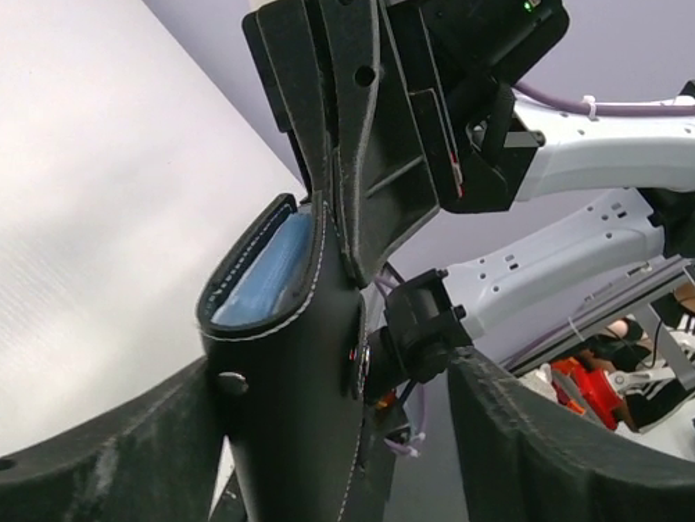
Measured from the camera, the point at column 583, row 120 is 37.6cm away.
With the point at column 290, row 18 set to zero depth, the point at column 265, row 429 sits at -8.2cm.
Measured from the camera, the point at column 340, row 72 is 20.8cm away.
